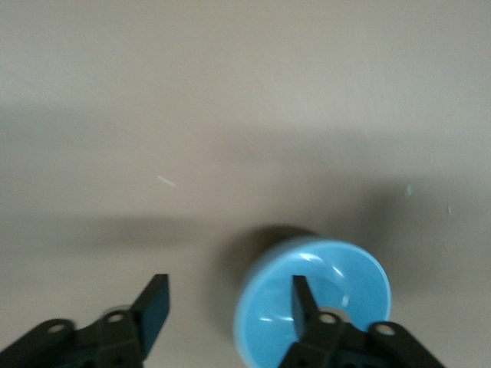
how far is the blue bowl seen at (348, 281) away from the gripper tips
Answer in centimeters. Roughly is fine. Just the number.
=> 14
